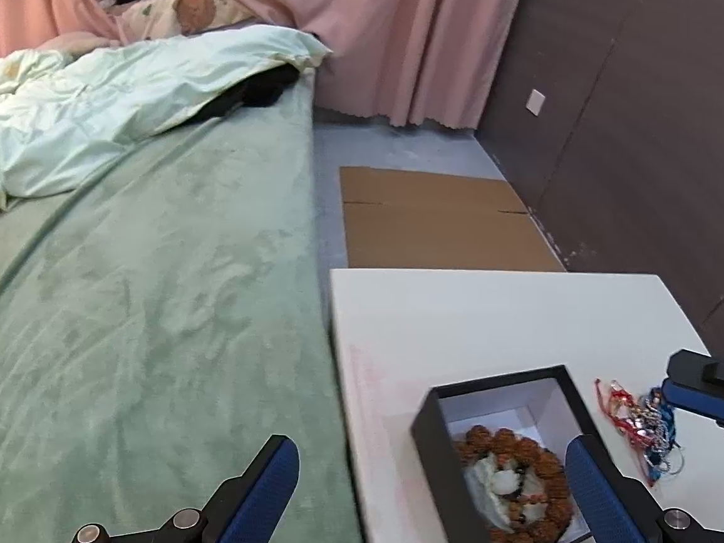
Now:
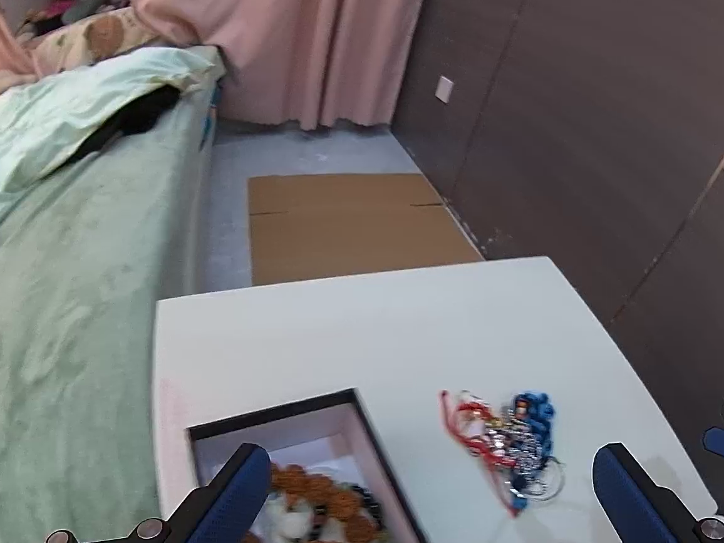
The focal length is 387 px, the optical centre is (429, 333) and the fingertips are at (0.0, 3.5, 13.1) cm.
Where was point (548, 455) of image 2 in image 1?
[673, 439]
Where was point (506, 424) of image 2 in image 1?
[644, 411]
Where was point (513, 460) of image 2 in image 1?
[651, 440]
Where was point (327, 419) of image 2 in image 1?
[527, 392]
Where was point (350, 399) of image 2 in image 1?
[555, 375]
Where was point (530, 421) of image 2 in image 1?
[661, 410]
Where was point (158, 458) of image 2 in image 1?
[351, 421]
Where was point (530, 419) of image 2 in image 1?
[661, 408]
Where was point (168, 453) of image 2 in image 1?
[364, 416]
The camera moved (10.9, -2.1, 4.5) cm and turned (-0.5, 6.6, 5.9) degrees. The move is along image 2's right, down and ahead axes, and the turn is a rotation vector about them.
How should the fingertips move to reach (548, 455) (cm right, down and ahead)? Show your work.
In image 1: (673, 439)
Lens distortion: too large to triangulate
Estimated depth ≈ 28.1 cm
Right of the camera ≈ 9.3 cm
Down from the camera ≈ 9.5 cm
Offset = (right, down, depth) - fingertips = (9.3, 9.5, 28.1) - (0.0, 3.5, 13.1) = (9.3, 6.0, 15.0) cm
Between the fingers? no
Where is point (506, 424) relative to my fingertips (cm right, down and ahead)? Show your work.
In image 1: (644, 411)
Lens distortion: too large to triangulate
Estimated depth ≈ 29.1 cm
Right of the camera ≈ 6.0 cm
Down from the camera ≈ 7.1 cm
Offset = (right, down, depth) - fingertips = (6.0, 7.1, 29.1) - (0.0, 3.5, 13.1) = (6.0, 3.6, 16.0) cm
Between the fingers? no
